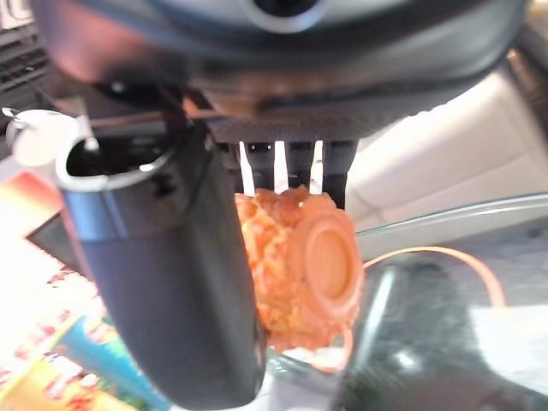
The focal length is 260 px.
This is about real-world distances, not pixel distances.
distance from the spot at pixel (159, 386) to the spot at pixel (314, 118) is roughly 8.1 cm
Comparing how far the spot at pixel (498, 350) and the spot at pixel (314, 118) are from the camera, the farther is the spot at pixel (498, 350).
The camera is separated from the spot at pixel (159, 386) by 6.9 cm.
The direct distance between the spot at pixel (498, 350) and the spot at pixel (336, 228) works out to 15.1 cm.
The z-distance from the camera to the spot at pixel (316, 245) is 9.9 cm.
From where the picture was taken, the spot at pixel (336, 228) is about 10.7 cm away.
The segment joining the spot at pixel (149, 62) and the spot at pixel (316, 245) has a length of 7.7 cm.
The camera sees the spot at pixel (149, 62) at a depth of 4.4 cm.
